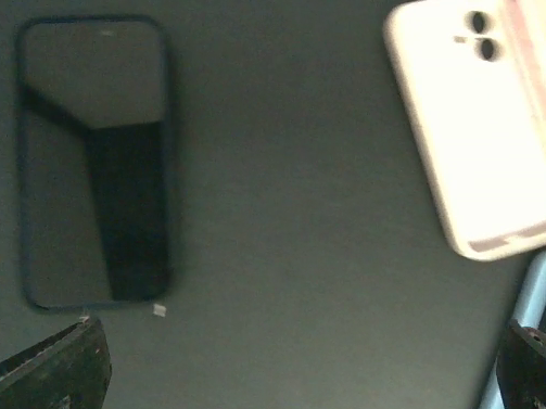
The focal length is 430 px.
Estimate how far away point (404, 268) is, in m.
0.24
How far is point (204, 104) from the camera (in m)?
0.23
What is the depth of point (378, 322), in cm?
23.3
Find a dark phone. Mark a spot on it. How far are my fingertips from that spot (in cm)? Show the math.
Where the fingertips would meet: at (304, 347), depth ≈ 9.6 cm
Dark phone: at (94, 105), depth ≈ 21.7 cm
Ahead = object depth − fingertip depth = 21.7 − 9.6 = 12.1 cm
Right of the fingertips ≈ -10.7 cm
Down from the fingertips ≈ -8.2 cm
Total distance = √(ahead² + right² + down²) = √(12.1² + (-10.7)² + (-8.2)²) = 18.1 cm
